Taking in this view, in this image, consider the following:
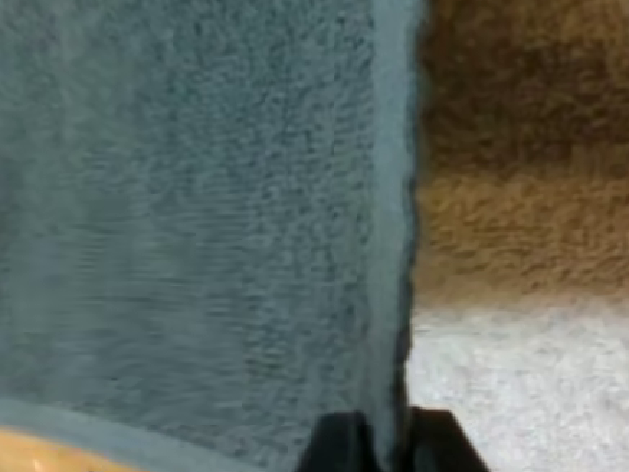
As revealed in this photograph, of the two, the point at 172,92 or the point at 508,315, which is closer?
the point at 172,92

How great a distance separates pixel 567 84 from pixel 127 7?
0.081 metres

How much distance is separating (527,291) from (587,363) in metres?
0.019

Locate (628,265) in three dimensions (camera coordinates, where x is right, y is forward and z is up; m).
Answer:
(0.061, 0.170, -0.006)

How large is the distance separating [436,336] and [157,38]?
0.094 meters

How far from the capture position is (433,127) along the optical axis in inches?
5.45

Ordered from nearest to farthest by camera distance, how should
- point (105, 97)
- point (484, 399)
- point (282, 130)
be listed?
1. point (282, 130)
2. point (105, 97)
3. point (484, 399)

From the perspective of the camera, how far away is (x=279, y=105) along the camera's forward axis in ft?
0.469

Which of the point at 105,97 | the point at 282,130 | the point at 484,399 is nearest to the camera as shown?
the point at 282,130

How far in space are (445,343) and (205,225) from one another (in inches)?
2.75

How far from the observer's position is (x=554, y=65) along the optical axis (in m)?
0.162

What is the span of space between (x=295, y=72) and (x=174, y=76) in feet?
0.090

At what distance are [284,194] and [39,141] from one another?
0.221ft

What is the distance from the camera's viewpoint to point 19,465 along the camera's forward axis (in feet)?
1.170

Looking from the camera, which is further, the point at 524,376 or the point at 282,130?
the point at 524,376

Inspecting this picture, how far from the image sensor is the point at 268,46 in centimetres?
14.0

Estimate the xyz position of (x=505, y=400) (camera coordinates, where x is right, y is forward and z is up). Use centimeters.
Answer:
(4.3, 19.8, -3.7)

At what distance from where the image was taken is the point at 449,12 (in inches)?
5.97

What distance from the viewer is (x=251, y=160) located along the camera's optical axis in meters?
0.150

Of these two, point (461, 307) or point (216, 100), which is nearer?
point (216, 100)

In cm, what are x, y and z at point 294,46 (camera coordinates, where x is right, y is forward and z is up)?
(-0.3, 13.7, 3.0)

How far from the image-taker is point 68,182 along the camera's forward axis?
0.187 m

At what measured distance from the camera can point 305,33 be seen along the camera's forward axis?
0.135 meters
